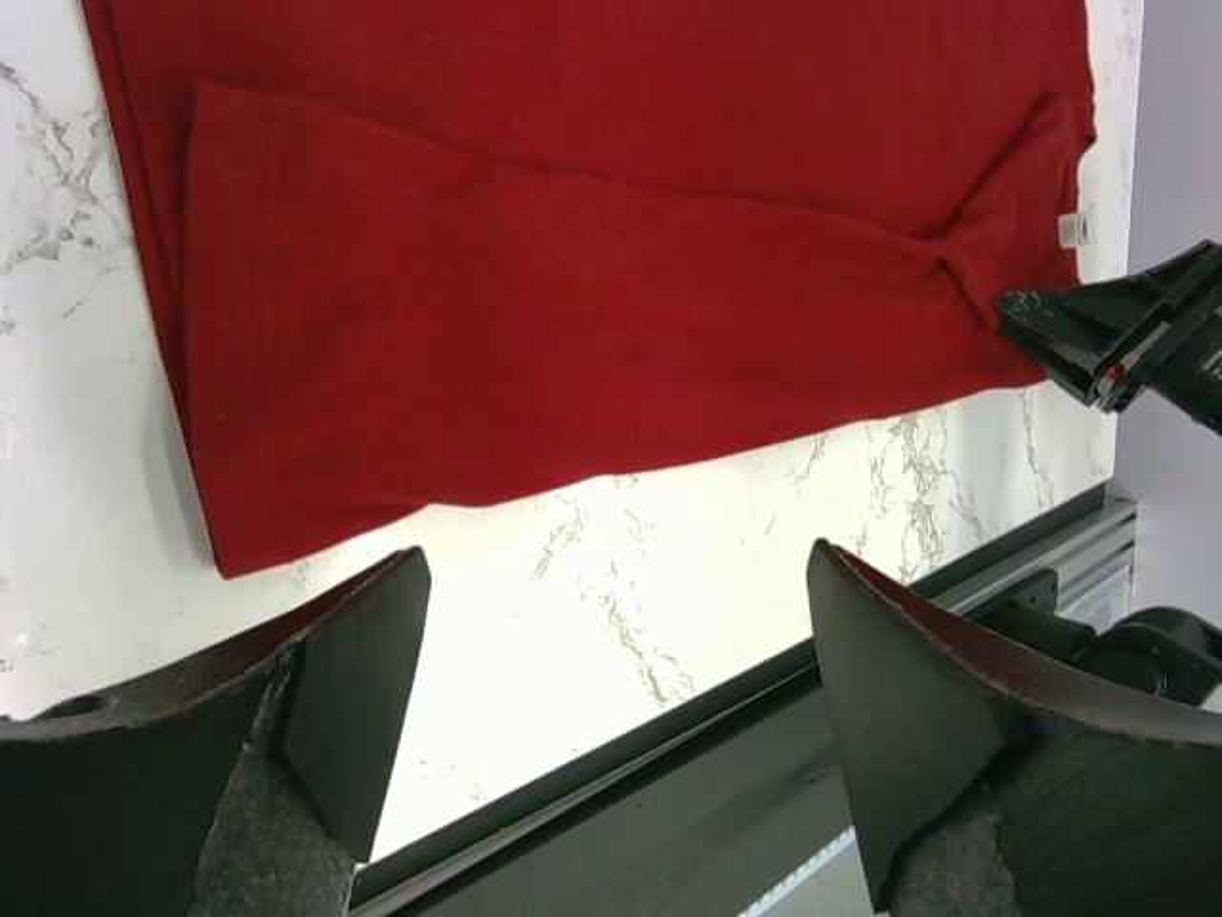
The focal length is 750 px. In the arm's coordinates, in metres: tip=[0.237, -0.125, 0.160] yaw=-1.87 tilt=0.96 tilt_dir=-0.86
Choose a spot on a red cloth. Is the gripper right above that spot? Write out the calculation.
Red cloth: at (478, 253)
Spot straight below the gripper: (371, 480)
Gap right in the picture ~ 0.043 m
Gap up in the picture ~ 0.082 m
Picture right, in the arm's axes = (cos(yaw), sin(yaw)) = (cos(-1.87), sin(-1.87)) = (-0.295, -0.956)
Picture up, in the arm's axes = (-sin(yaw), cos(yaw)) = (0.956, -0.295)
Move = gap right * picture right + gap up * picture up = 0.043 * (-0.295, -0.956) + 0.082 * (0.956, -0.295) = (0.066, -0.065) m
Target = tip + move = (0.237, -0.125) + (0.066, -0.065) = (0.303, -0.190) m
Length of the move = sqrt(0.066**2 + (-0.065)**2) = 0.093 m
Lined up (within 0.02 m)? 0.093 >= 0.02, so no
